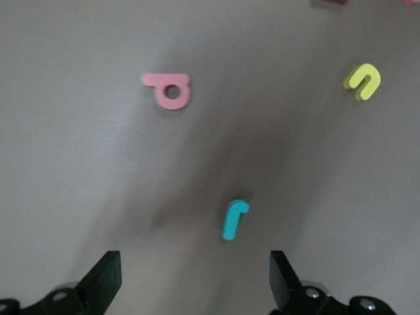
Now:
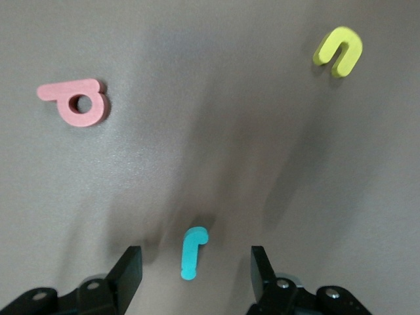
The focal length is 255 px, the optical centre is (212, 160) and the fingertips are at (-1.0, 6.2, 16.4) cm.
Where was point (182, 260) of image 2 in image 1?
[224, 223]
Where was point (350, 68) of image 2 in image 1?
[370, 95]
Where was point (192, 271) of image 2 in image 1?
[232, 233]
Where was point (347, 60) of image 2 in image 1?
[368, 88]
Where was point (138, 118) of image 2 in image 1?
[210, 108]
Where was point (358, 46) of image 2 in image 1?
[378, 80]
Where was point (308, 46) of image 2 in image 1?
[341, 74]
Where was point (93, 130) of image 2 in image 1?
[175, 113]
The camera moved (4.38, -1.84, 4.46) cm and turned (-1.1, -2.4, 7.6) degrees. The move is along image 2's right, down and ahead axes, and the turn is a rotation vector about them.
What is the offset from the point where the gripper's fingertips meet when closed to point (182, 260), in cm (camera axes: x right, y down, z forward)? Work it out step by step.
Match in image 1: (224, 223)
Lens distortion: small
Without the rotation = (224, 223) rotated by (1.1, 2.4, -7.6) degrees = (243, 215)
Shift in x = 243 - 182 = 61 px
Pixels from centre = 243 - 212 = 31 px
Depth = (focal length * move right - pixels from centre * move ahead) / shift = (255 * 4.38 - 31 * 4.46) / 61 = (1116.9 - 138.26) / 61 = 978.64 / 61 = 16.0 cm
Right of the camera = (x - centre x) * depth / focal length = (182 - 212) * 16.0 / 255 = -1.9 cm
Down from the camera = (y - centre y) * depth / focal length = (260 - 160) * 16.0 / 255 = 6.3 cm
From the fingertips = (right, down, depth) - fingertips = (-1.9, 6.3, 16.0) - (-1.0, 6.2, 16.4) = (-0.9, 0.1, -0.4) cm
Is that point where the fingertips would close? yes
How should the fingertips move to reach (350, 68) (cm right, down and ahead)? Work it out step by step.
Match in image 1: (370, 95)
Lens distortion: small
Without the rotation = (370, 95) rotated by (1.1, 2.4, -7.6) degrees = (375, 66)
Shift in x = 375 - 350 = 25 px
Pixels from centre = 375 - 212 = 163 px
Depth = (focal length * move right - pixels from centre * move ahead) / shift = (255 * 4.38 - 163 * 4.46) / 25 = (1116.9 - 726.98) / 25 = 389.92 / 25 = 15.6 cm
Right of the camera = (x - centre x) * depth / focal length = (350 - 212) * 15.6 / 255 = 8.4 cm
Down from the camera = (y - centre y) * depth / focal length = (68 - 160) * 15.6 / 255 = -5.6 cm
From the fingertips = (right, down, depth) - fingertips = (8.4, -5.6, 15.6) - (-1.0, 6.2, 16.4) = (9.4, -11.8, -0.8) cm
Is that point where the fingertips would close? no
